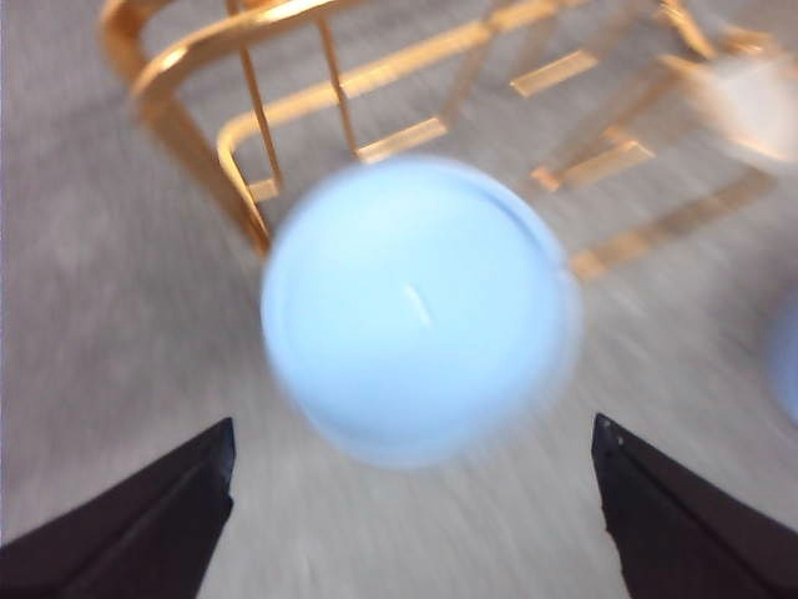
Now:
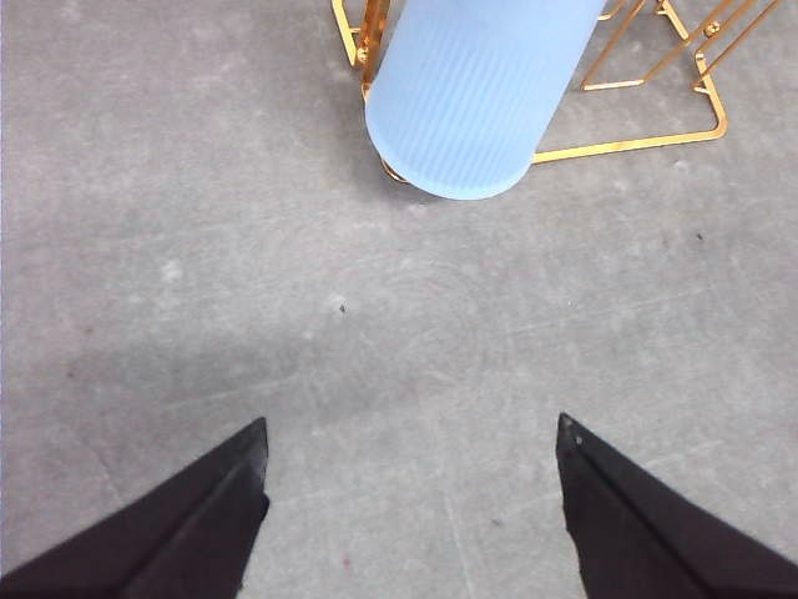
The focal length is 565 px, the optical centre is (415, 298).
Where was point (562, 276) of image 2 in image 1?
[571, 454]
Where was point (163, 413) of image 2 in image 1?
out of view
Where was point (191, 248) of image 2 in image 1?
hidden
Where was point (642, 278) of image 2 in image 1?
[673, 429]
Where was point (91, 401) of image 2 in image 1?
out of view
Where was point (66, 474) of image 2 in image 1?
out of view
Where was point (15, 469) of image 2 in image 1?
out of view
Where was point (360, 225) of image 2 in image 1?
[314, 461]
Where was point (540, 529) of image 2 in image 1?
out of view
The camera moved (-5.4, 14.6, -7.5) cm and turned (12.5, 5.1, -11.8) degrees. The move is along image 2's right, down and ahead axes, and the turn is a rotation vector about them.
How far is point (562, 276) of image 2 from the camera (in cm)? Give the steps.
In image 1: (571, 454)
Lens distortion: small
Corrected for the turn = (571, 454) rotated by (-12.5, -5.1, 11.8) degrees = (480, 619)
Disparity in y = 619 - 276 = 343 px
Pixels from centre = 619 - 298 = 321 px
Depth = (focal length · move down - pixels from centre · move ahead) / disparity = (565 · 14.6 - 321 · (-7.5)) / 343 = (8249 - (-2407.5)) / 343 = 10656.5 / 343 = 31.1 cm
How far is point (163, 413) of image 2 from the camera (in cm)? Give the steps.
In image 1: out of view, so can't triangulate
Depth ≈ 24.5 cm
